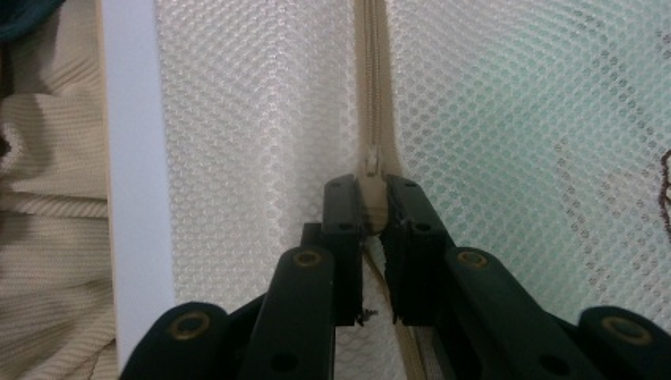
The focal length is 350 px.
The point at column 217, row 51 appears at a camera distance of 5.1 inches.
The estimated distance from the beige ribbed garment at column 49, row 197 to the beige zipper slider at column 372, row 197 is 7.1 inches.
The camera depth at the beige ribbed garment at column 49, row 197 is 7.1 inches.
The range from the camera to the beige zipper slider at column 372, row 197 is 3.9 inches.
